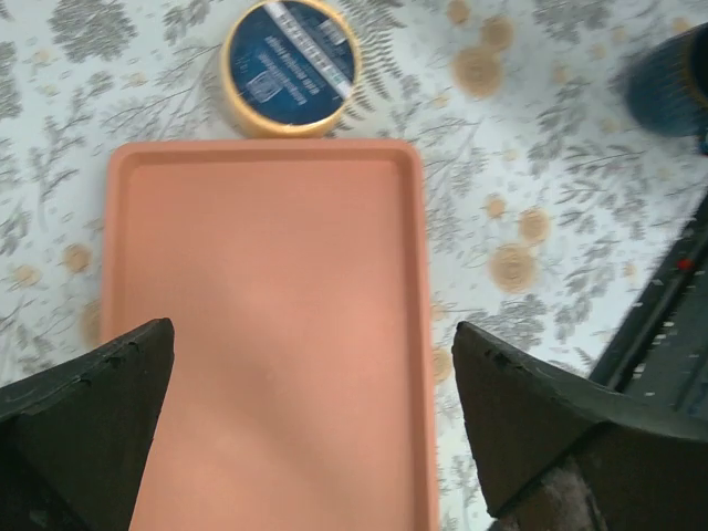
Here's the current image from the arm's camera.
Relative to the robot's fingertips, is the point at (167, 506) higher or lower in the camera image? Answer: Lower
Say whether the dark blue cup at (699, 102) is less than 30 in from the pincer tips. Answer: Yes
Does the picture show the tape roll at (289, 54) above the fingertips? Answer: Yes
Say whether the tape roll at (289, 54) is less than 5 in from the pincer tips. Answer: No
